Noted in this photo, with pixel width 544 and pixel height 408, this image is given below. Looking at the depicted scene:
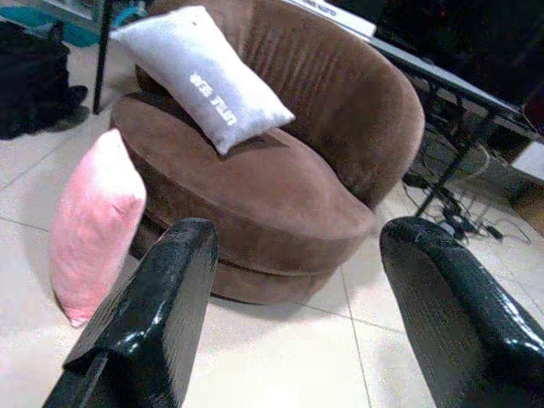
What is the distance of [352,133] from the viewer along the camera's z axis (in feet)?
3.332

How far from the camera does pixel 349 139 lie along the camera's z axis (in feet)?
3.340

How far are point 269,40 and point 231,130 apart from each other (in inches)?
18.95

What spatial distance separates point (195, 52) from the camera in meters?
0.806

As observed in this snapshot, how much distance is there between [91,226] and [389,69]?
36.46 inches

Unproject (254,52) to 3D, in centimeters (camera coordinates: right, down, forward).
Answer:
(-6.3, -47.9, 109.7)

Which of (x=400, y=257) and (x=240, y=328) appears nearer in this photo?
(x=400, y=257)

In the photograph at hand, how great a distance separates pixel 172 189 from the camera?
765 millimetres

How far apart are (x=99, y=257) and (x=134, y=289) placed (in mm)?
714

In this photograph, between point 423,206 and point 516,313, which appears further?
point 423,206

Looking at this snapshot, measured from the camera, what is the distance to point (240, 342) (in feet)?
2.879

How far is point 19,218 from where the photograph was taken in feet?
3.051

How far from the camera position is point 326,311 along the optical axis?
1.075m

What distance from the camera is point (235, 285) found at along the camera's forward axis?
2.909ft

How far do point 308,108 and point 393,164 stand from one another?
352 mm

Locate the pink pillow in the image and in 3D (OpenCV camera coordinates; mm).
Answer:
(92, 225), at (-344, 41, 657)

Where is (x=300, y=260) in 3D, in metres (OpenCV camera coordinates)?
(0.063, 0.136, 0.840)

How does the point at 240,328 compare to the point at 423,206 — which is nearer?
the point at 240,328
